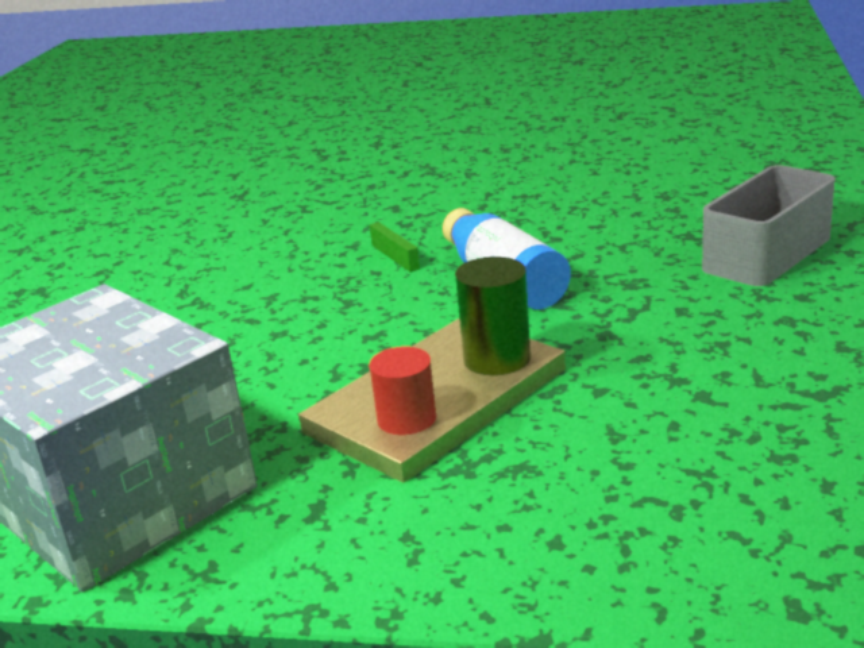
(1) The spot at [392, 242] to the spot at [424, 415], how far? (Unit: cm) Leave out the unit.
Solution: 27.9
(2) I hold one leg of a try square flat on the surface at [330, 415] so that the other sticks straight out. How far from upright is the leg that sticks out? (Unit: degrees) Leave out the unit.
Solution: 0
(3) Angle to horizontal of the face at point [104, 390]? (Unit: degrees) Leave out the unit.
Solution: 0
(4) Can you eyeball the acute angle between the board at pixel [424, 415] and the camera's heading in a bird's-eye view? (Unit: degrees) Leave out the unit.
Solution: 46
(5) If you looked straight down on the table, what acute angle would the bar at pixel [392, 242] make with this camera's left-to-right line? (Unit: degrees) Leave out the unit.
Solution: 61
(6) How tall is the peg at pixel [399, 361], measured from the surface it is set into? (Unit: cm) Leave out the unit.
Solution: 4.0
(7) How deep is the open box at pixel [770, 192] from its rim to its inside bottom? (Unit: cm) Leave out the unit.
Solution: 4.7
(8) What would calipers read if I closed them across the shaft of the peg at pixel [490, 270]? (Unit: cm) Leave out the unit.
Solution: 4.5
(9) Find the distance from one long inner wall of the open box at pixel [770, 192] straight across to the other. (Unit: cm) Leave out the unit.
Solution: 4.9
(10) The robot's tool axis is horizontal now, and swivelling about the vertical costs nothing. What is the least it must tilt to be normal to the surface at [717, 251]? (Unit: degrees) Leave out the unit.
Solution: 0
